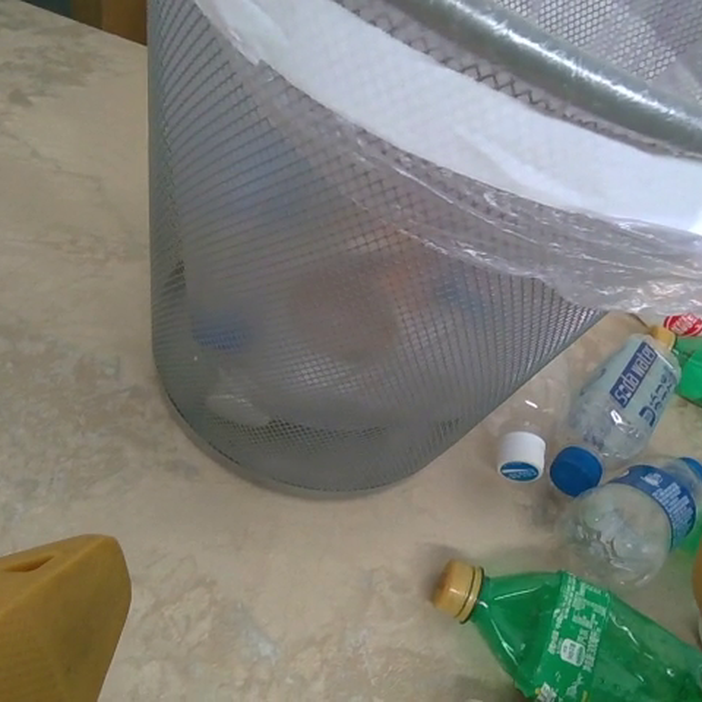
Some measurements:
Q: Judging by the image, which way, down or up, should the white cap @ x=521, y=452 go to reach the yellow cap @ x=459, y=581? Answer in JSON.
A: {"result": "down"}
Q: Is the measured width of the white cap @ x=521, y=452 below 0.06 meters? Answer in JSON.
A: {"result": true}
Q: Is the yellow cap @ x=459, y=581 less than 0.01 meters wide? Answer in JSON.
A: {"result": false}
